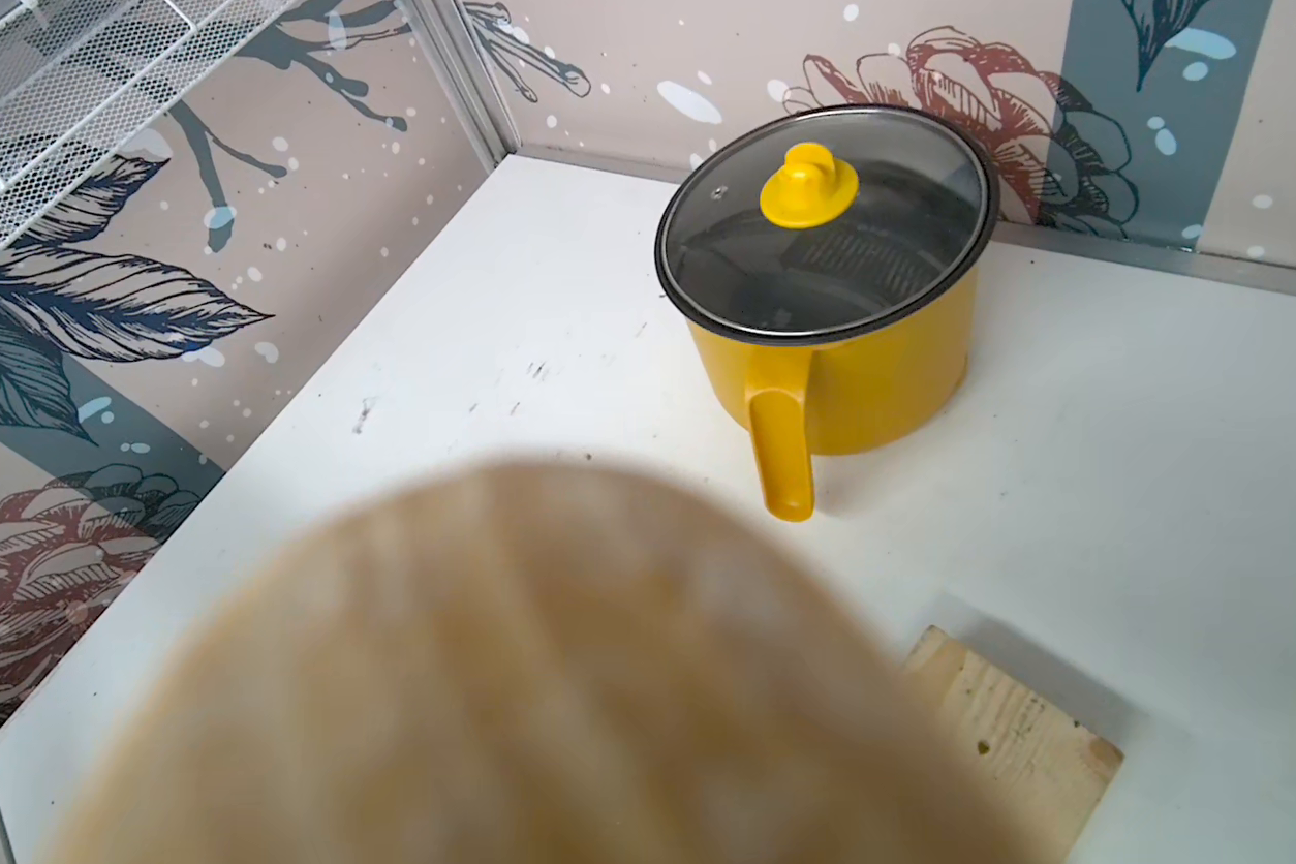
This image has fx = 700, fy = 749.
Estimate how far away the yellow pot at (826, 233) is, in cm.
39.3
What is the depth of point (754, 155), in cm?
42.1
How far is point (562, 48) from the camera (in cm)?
66.8
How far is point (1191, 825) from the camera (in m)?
0.282
